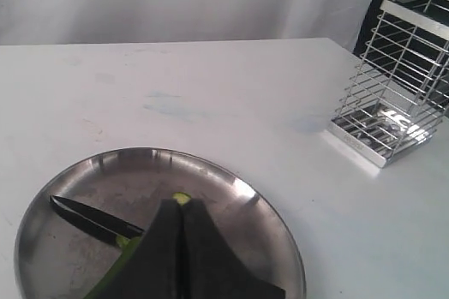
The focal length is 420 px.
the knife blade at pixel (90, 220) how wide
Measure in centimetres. 2.3 centimetres
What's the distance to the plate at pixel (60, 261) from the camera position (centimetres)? 36.6 centimetres
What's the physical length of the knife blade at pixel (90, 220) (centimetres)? 8.6 centimetres
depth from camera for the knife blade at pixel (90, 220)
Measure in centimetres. 40.0 centimetres
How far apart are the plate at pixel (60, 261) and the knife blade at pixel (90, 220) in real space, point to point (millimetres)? 47 millimetres
